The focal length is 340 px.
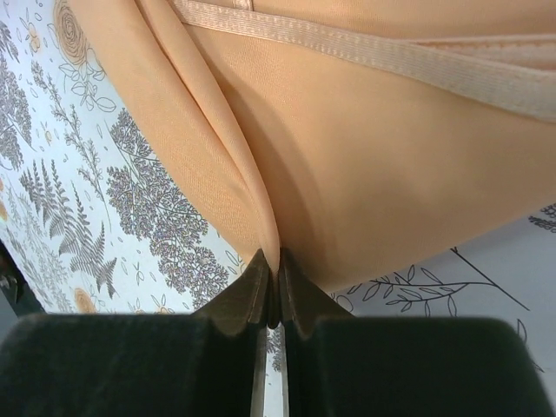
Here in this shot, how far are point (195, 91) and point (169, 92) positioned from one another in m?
0.013

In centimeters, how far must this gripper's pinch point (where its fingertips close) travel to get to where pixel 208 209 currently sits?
3.7

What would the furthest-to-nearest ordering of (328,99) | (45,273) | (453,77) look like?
(45,273)
(328,99)
(453,77)

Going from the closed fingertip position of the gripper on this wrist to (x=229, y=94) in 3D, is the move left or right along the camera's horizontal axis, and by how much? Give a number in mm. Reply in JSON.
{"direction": "left", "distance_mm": 18}

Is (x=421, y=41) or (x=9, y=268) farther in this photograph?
(x=9, y=268)

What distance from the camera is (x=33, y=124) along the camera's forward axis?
269mm

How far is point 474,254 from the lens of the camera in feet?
0.356

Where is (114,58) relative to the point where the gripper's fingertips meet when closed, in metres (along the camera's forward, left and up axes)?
(0.007, 0.075, 0.090)

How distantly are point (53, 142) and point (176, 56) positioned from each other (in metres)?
0.178

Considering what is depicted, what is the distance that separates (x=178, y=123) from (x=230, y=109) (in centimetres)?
2.5

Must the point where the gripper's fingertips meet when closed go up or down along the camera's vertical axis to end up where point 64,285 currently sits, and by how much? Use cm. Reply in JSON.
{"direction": "down", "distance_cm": 5.3}

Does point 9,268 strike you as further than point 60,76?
Yes

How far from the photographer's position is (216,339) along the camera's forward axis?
36mm

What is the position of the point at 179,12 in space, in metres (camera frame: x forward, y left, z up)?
(0.139, 0.041, 0.082)

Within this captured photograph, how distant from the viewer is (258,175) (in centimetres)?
13.7

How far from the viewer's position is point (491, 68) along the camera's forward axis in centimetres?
9.0

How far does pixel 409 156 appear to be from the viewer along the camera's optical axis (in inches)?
4.29

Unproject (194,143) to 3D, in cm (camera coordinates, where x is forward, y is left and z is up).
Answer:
(14.4, 3.6, 2.9)

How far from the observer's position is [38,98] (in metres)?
0.251

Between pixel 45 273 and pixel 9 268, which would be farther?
pixel 9 268

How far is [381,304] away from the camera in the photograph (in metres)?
0.133

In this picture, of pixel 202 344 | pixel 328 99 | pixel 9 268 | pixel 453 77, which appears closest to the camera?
pixel 202 344

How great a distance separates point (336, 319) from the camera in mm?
34

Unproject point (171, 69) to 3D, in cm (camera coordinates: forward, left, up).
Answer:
(14.1, 4.4, 6.0)

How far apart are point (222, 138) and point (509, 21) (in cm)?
9.7

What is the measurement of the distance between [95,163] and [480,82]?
0.743 feet

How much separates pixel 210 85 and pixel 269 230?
0.205ft
